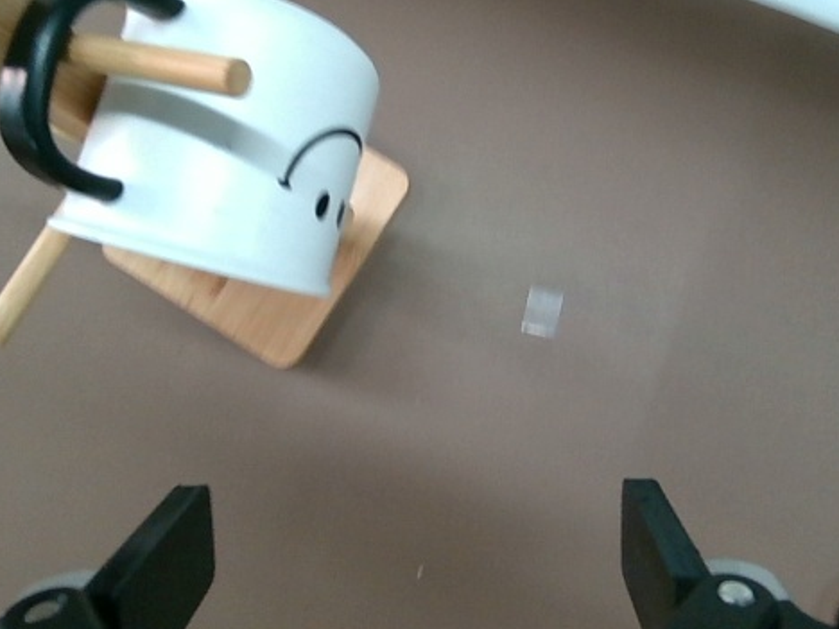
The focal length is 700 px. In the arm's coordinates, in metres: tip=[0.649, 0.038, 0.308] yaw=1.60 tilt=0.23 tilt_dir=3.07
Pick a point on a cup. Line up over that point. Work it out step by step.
Cup: pixel (217, 138)
Spot straight below the gripper: (442, 390)
Error right in the picture ≈ -0.060 m
Error up in the picture ≈ 0.097 m
Picture right, in the arm's axes = (cos(yaw), sin(yaw)) = (cos(1.60), sin(1.60)) = (-0.029, 1.000)
Picture up, in the arm's axes = (-sin(yaw), cos(yaw)) = (-1.000, -0.029)
Move = error right × picture right + error up × picture up = -0.060 × (-0.029, 1.000) + 0.097 × (-1.000, -0.029) = (-0.095, -0.063) m
Goal = tip + move = (0.649, 0.038) + (-0.095, -0.063) = (0.554, -0.025) m
Distance to move = √((-0.095)² + (-0.063)²) = 0.114 m
Lined up before the move (within 0.02 m)? 0.114 ≥ 0.02, so no
